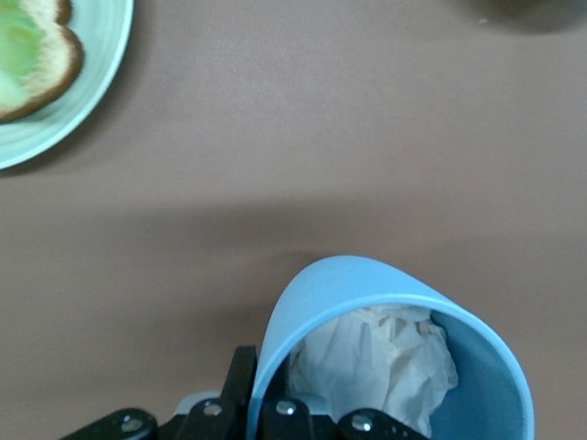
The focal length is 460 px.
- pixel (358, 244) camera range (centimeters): 28.2
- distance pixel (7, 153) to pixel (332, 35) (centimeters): 19.4
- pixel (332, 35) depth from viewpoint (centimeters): 26.2
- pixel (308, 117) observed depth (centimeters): 26.8
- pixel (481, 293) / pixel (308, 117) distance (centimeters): 15.6
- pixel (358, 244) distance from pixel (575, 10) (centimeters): 19.1
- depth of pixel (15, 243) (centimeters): 27.1
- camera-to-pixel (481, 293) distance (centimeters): 29.2
